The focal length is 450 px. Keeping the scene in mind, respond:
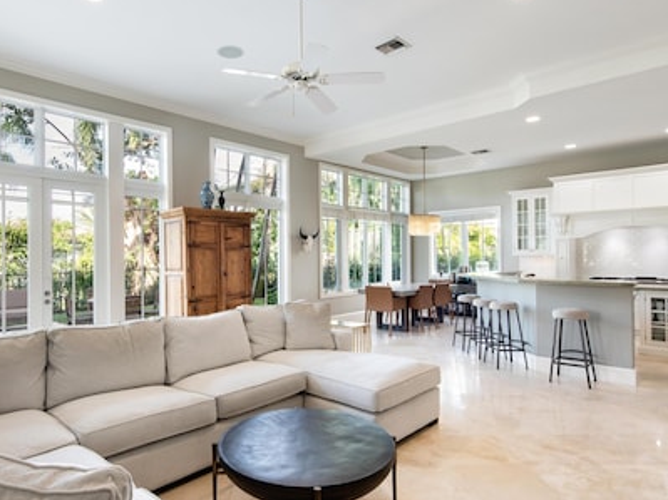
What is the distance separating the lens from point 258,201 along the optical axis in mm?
6910

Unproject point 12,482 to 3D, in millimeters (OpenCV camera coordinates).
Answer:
(-702, 506, 903)

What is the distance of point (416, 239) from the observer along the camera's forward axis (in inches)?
413

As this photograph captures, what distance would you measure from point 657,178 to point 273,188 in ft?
18.9

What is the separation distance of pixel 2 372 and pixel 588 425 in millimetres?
4148

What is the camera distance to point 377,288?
7.42m

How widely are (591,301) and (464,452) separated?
290cm

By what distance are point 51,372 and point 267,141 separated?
505cm

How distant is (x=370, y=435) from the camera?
234 cm

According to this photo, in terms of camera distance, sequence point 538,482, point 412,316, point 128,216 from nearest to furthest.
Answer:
point 538,482 < point 128,216 < point 412,316

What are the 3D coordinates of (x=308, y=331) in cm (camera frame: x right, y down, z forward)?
(-25, 75, 405)

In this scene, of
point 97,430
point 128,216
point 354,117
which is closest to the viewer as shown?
point 97,430

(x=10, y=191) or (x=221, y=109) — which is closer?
(x=10, y=191)

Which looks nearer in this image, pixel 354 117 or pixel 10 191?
pixel 10 191

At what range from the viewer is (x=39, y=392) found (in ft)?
8.19

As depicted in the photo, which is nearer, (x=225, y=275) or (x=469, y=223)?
(x=225, y=275)

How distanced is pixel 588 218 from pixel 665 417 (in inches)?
187

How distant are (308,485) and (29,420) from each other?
1569 millimetres

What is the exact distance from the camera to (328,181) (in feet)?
27.5

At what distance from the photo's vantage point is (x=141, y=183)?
535cm

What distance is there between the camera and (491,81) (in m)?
5.20

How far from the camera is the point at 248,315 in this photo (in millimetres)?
3891

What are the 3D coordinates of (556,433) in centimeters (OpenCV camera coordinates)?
(165, 139, 351)
